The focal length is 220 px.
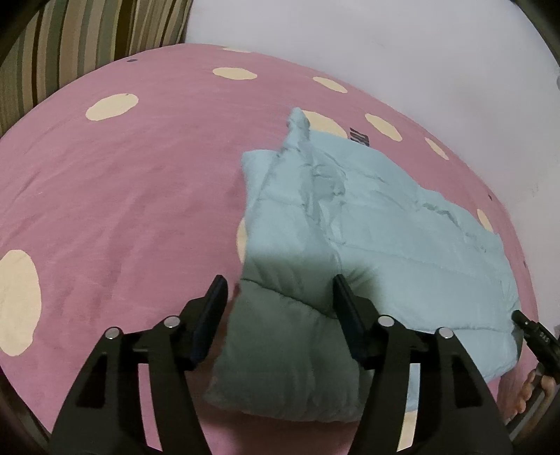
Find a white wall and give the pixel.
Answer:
(384, 52)

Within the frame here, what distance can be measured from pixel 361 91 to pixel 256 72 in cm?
36.7

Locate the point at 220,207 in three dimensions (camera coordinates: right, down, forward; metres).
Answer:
(-0.052, -0.018, 0.181)

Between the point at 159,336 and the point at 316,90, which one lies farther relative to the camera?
the point at 316,90

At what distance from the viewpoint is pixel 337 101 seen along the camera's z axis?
0.435 m

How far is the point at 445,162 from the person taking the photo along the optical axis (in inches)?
19.07

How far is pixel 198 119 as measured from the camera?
251mm

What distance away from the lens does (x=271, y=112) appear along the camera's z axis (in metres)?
0.310

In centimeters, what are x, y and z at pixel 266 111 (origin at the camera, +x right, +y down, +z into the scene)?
(-2.3, -18.1, 30.6)

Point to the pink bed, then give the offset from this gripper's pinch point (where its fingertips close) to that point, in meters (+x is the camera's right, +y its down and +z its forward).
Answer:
(123, 196), offset (-0.141, -0.063, 0.024)

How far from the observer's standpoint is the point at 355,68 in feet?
1.828

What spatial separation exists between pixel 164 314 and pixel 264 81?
467 millimetres

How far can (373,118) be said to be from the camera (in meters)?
0.449

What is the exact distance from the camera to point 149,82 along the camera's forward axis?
0.973 ft

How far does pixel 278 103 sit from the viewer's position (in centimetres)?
33.7

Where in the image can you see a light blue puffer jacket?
(391, 245)

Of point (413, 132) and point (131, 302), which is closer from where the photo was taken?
point (131, 302)

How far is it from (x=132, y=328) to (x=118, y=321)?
0.012 meters

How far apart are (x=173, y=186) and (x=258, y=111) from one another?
0.649 ft

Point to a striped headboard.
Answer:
[87, 44]

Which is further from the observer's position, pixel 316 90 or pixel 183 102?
pixel 316 90
